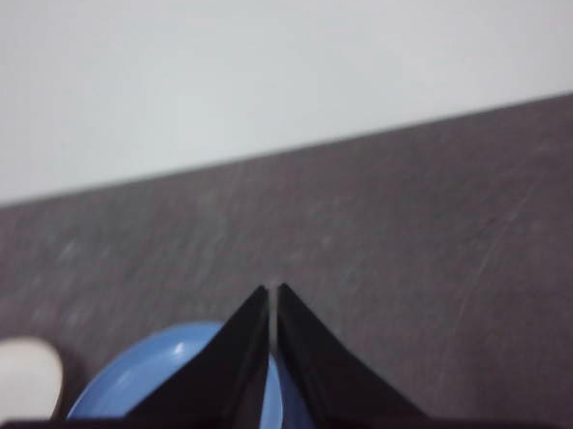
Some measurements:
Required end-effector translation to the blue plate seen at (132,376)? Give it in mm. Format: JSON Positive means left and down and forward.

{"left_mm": 134, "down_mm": 244, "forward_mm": 228}

